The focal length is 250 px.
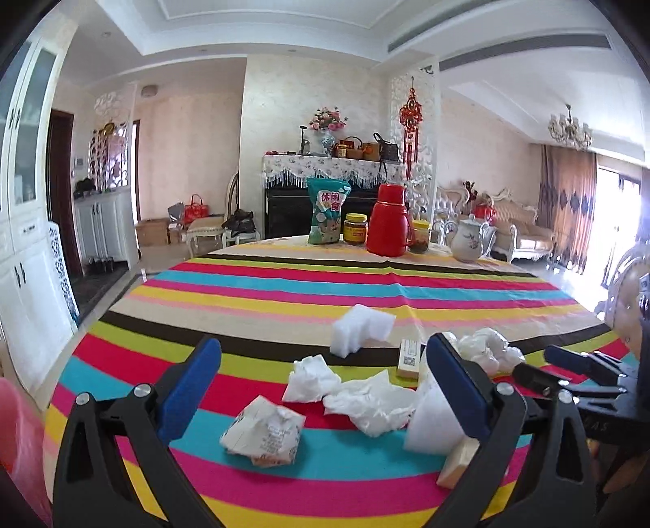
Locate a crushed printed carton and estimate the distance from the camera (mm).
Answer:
[264, 431], 178 mm

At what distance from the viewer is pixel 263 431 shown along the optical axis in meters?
0.178

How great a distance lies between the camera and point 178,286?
0.515m

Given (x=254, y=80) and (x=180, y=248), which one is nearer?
(x=254, y=80)

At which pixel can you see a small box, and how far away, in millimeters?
(409, 360), 317 millimeters

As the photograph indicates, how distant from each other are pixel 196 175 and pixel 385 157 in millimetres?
2833

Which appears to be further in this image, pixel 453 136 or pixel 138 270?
pixel 453 136

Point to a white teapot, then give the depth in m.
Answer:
(469, 240), 0.750 m

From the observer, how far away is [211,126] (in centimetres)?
318.4

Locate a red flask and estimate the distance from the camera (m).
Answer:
(389, 221), 0.768 m

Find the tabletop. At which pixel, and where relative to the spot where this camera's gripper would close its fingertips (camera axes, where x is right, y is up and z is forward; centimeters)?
(284, 284), offset (-8.8, -0.5, 43.2)

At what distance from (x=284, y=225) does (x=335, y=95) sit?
5.549ft

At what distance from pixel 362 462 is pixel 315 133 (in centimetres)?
283.4

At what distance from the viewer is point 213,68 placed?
2166mm

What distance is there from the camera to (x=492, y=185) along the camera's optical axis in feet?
11.269

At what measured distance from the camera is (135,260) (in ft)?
8.490

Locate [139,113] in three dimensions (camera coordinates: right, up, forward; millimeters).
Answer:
(-3042, 2531, 2688)

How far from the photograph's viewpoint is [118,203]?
212.1cm

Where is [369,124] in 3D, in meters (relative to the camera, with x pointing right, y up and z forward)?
(0.556, 1.734, 2.646)

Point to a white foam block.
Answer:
(360,329)

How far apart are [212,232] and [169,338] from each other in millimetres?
2389

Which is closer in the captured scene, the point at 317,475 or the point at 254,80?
the point at 317,475

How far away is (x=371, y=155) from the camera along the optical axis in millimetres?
2496
